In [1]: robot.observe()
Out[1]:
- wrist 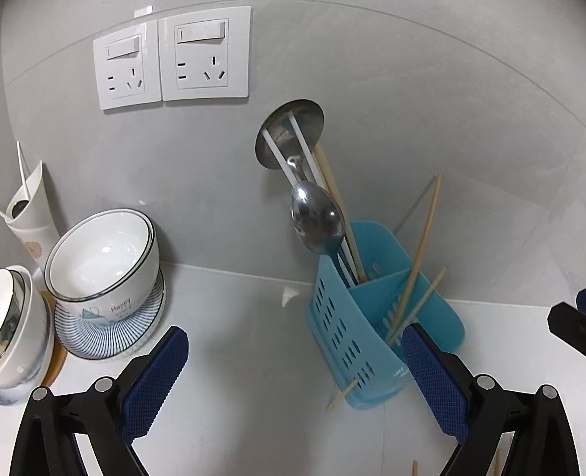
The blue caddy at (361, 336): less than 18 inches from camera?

yes

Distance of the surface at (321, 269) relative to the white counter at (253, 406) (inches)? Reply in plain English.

In the real scene, the white counter at (253, 406) and the surface at (321, 269) are separated by 6.5 inches, point to point.

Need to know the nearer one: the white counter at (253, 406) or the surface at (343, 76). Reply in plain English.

Comparing how far the white counter at (253, 406) and the surface at (343, 76) are from the camera, the nearer is the surface at (343, 76).

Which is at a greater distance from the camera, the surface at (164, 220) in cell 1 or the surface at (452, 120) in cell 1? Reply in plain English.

When the surface at (164, 220) in cell 1 and the surface at (452, 120) in cell 1 are compared by camera distance, the farther is the surface at (164, 220) in cell 1.

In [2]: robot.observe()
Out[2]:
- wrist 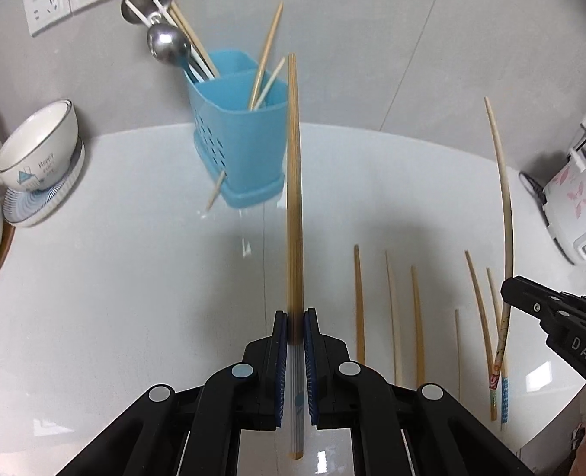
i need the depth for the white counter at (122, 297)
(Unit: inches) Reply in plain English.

The white counter at (122, 297) is at a depth of 9.4 inches.

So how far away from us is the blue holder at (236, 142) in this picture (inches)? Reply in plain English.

The depth of the blue holder at (236, 142) is 8.9 inches.

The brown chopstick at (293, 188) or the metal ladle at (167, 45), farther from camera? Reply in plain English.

When the brown chopstick at (293, 188) and the metal ladle at (167, 45) are compared by camera distance, the farther is the metal ladle.

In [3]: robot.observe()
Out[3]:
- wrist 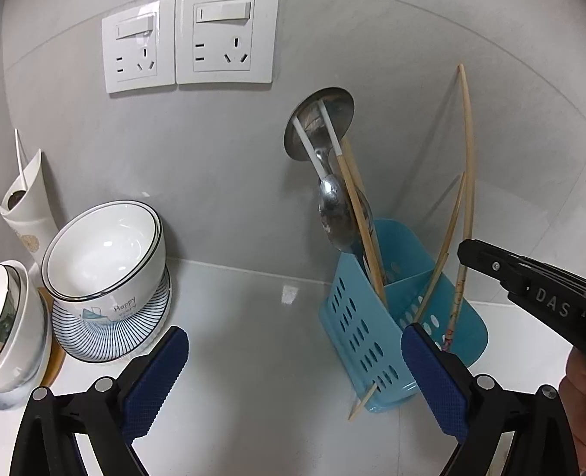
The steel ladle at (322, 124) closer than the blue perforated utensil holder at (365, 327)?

yes

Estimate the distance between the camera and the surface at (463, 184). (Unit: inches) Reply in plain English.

The range from the camera to the surface at (463, 184) is 8.7 inches.

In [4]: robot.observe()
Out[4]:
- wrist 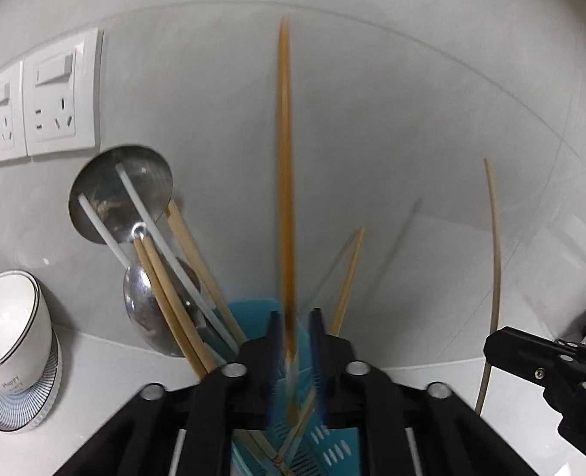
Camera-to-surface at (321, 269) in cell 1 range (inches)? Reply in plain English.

The surface at (321, 269) in cell 1 appears at a camera distance of 10.4 inches.

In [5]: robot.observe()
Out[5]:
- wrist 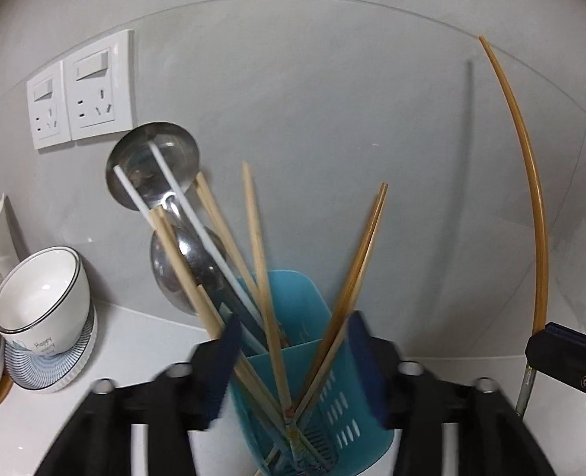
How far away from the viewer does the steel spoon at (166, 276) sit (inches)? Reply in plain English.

From where the picture was taken, the steel spoon at (166, 276) is about 5.9 inches away.

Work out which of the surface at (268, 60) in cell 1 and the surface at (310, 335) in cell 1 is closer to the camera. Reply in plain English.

Between the surface at (268, 60) in cell 1 and the surface at (310, 335) in cell 1, the one closer to the camera is the surface at (268, 60) in cell 1.

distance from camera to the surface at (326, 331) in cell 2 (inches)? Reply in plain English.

The surface at (326, 331) in cell 2 appears at a camera distance of 9.9 inches.

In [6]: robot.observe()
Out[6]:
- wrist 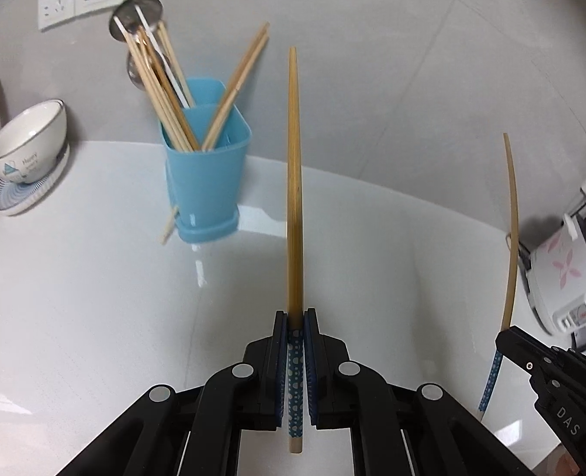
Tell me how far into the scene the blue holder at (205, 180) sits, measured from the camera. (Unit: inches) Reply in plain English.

Relative to the camera, the blue holder at (205, 180) sits at a depth of 8.9 inches.

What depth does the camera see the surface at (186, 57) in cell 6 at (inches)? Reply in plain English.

In camera coordinates, the surface at (186, 57) in cell 6 has a depth of 10.4 inches.

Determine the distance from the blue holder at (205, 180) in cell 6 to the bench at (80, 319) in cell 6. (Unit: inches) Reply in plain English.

distance from the blue holder at (205, 180) in cell 6 to the bench at (80, 319) in cell 6 is roughly 8.1 inches

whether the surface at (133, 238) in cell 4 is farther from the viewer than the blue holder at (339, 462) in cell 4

no

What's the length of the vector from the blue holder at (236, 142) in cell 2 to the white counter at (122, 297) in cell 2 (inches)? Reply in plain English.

The 3D distance between the blue holder at (236, 142) in cell 2 and the white counter at (122, 297) in cell 2 comes to 7.8 inches.

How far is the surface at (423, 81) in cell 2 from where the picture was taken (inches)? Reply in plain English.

The z-distance from the camera to the surface at (423, 81) in cell 2 is 12.8 inches.

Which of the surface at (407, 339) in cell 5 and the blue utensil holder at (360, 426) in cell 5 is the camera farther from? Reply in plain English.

For the surface at (407, 339) in cell 5 versus the blue utensil holder at (360, 426) in cell 5, the deeper object is the surface at (407, 339) in cell 5.

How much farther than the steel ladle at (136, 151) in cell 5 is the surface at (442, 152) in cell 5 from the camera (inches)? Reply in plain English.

The distance from the camera to the surface at (442, 152) in cell 5 exceeds that to the steel ladle at (136, 151) in cell 5 by 0.9 inches.

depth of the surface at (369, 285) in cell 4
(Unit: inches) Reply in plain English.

The camera depth at the surface at (369, 285) in cell 4 is 8.7 inches.

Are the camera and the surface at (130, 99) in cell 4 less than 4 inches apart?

no

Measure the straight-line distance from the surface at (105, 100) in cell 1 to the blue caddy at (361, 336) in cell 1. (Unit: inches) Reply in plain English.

The surface at (105, 100) in cell 1 and the blue caddy at (361, 336) in cell 1 sit about 13.6 inches from each other.

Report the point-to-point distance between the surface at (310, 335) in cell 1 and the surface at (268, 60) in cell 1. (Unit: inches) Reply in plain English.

A string stretched from the surface at (310, 335) in cell 1 to the surface at (268, 60) in cell 1 would measure 11.9 inches.

